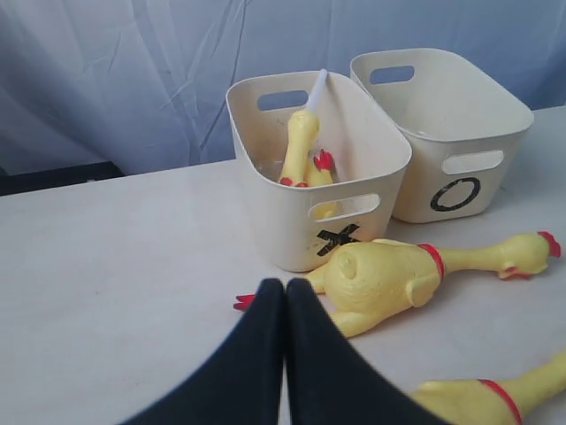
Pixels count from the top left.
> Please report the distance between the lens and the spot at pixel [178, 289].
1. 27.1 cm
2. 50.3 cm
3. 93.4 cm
2
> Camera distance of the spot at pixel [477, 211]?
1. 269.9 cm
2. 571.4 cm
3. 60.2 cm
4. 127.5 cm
3
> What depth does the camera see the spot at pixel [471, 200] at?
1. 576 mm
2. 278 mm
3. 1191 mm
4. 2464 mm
1
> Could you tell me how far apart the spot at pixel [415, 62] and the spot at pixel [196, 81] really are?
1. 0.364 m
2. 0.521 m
1
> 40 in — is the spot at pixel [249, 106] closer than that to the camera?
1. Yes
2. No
1
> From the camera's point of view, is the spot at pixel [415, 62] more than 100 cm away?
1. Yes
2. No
2
